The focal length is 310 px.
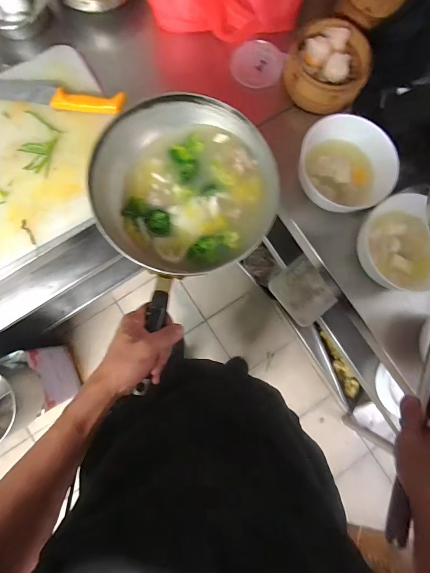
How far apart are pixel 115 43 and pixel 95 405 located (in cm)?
84.9

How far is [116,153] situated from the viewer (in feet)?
1.582

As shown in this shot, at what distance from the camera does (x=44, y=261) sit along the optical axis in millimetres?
941

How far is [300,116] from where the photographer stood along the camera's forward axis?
68.9 centimetres

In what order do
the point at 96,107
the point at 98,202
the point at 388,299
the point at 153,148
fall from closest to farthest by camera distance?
1. the point at 98,202
2. the point at 153,148
3. the point at 96,107
4. the point at 388,299

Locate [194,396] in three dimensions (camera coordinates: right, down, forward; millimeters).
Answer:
(-32, 170, 480)

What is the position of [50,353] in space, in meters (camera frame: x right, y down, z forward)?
(-0.640, 0.261, 1.210)

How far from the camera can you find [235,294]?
4.766ft

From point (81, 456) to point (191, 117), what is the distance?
0.512 m

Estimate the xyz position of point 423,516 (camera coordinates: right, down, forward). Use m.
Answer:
(0.239, 0.264, 0.357)

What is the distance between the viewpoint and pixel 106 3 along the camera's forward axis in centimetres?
66.2

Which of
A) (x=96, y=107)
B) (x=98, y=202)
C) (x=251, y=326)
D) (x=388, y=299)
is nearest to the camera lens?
(x=98, y=202)

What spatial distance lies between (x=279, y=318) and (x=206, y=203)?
104.2 centimetres

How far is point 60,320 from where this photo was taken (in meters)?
1.250

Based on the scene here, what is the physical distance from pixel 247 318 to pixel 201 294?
0.245 meters

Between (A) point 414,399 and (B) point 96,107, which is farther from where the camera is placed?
(B) point 96,107

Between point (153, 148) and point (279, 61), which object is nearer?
point (153, 148)

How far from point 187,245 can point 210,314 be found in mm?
969

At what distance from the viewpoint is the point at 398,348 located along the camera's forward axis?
2.183 ft

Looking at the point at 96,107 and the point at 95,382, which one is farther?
the point at 96,107

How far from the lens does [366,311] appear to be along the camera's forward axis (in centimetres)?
71.1

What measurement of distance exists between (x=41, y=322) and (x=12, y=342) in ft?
0.409

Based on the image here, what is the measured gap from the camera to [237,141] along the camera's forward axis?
1.699 ft
